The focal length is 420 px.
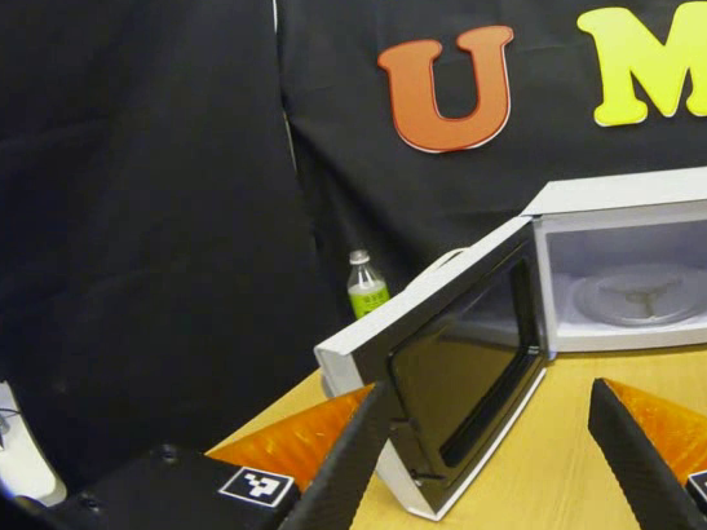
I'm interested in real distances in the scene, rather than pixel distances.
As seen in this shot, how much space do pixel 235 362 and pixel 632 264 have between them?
822 millimetres

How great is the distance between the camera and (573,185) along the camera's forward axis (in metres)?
0.588

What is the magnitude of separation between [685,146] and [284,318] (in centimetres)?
95.2

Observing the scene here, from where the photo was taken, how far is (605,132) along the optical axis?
0.641 metres

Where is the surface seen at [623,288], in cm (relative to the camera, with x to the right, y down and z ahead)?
(40.0, 5.4, 52.8)

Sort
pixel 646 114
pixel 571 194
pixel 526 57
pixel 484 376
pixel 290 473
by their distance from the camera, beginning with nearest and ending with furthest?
pixel 290 473
pixel 484 376
pixel 571 194
pixel 646 114
pixel 526 57

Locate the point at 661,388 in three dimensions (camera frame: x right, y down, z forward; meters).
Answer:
(0.335, 0.183, 0.365)

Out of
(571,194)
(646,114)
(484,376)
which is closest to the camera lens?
(484,376)

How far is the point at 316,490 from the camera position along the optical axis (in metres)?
0.089

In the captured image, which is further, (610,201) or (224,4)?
(224,4)

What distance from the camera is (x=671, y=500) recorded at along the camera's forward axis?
0.189ft

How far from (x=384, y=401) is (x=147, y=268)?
74.6cm

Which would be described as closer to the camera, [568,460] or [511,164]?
[568,460]

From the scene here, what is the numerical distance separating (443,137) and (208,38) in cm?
59.5

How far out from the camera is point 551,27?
2.047 feet

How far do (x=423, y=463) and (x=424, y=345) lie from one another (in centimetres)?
11.0

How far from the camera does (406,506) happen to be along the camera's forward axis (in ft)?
1.032

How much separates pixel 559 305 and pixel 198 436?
0.824 meters

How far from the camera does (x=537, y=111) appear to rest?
0.694m

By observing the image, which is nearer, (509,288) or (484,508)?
(484,508)

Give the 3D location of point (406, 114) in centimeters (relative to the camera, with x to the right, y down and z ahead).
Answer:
(9.9, -35.6, 81.1)

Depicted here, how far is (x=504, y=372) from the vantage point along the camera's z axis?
17.38 inches

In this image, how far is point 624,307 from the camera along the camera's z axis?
1.610 feet
